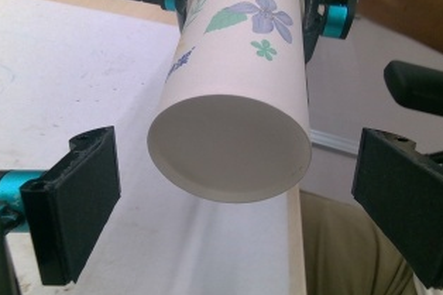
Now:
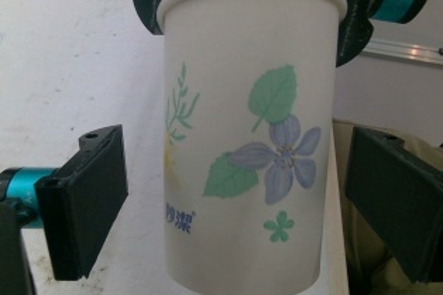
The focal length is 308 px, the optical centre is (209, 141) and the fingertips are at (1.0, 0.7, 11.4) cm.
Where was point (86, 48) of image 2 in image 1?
[88, 96]
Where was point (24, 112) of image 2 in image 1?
[20, 139]
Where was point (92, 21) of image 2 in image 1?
[97, 77]
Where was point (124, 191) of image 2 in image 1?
[117, 193]
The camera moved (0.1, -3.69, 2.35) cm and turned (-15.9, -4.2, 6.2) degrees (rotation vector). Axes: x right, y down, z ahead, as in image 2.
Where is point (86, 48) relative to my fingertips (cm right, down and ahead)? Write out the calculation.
Match in image 1: (88, 96)
Lens distortion: small
Corrected for the turn = (88, 96) rotated by (15.9, 4.2, -6.2) degrees = (96, 19)
Disparity in y = 19 − 48 = -29 px
Pixels from centre = 19 − 141 = -122 px
Depth = (focal length × move down − pixels from centre × move ahead) ÷ disparity = (308 × (-3.69) − (-122) × 2.35) ÷ (-29) = (-1136.52 − (-286.7)) ÷ (-29) = -849.82 ÷ (-29) = 29.3 cm
Right of the camera = (x − centre x) × depth ÷ focal length = (86 − 209) × 29.3 ÷ 308 = -11.7 cm
Down from the camera = (y − centre y) × depth ÷ focal length = (48 − 141) × 29.3 ÷ 308 = -8.8 cm
Offset = (right, down, depth) − fingertips = (-11.7, -8.8, 29.3) − (1.0, 0.7, 11.4) = (-12.7, -9.5, 17.9) cm
Between the fingers? no
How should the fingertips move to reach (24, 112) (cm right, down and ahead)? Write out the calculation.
Match in image 1: (20, 139)
Lens distortion: small
Corrected for the turn = (20, 139) rotated by (15.9, 4.2, -6.2) degrees = (41, 73)
Disparity in y = 73 − 112 = -39 px
Pixels from centre = 73 − 141 = -68 px
Depth = (focal length × move down − pixels from centre × move ahead) ÷ disparity = (308 × (-3.69) − (-68) × 2.35) ÷ (-39) = (-1136.52 − (-159.8)) ÷ (-39) = -976.72 ÷ (-39) = 25.0 cm
Right of the camera = (x − centre x) × depth ÷ focal length = (24 − 209) × 25.0 ÷ 308 = -15.0 cm
Down from the camera = (y − centre y) × depth ÷ focal length = (112 − 141) × 25.0 ÷ 308 = -2.4 cm
Offset = (right, down, depth) − fingertips = (-15.0, -2.4, 25.0) − (1.0, 0.7, 11.4) = (-16.0, -3.1, 13.6) cm
Between the fingers? no
